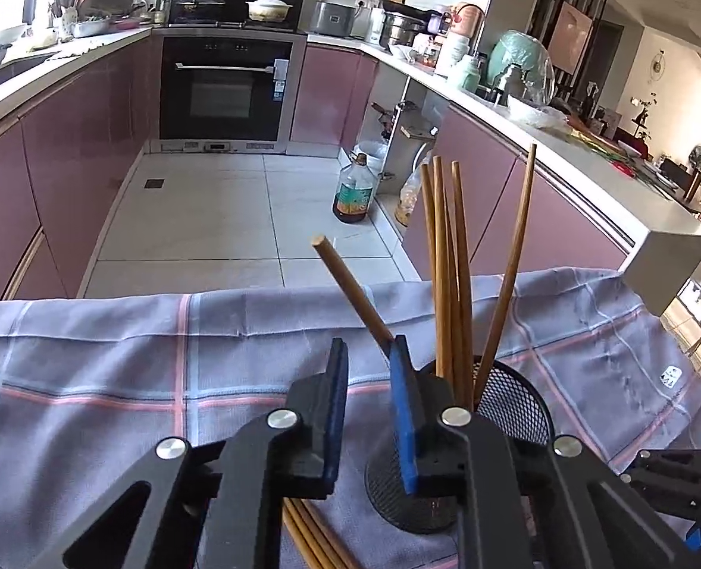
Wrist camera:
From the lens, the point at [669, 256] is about 61.4 cm away.
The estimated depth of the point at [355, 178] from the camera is 166.8 cm.
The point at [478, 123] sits 99.2 cm from the camera.
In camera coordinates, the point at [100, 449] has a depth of 18.8 cm.
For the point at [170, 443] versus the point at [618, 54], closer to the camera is the point at [170, 443].
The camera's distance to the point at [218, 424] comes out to 23.1 cm.
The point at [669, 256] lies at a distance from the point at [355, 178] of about 135.5 cm.
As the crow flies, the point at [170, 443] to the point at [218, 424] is 18.0 cm.
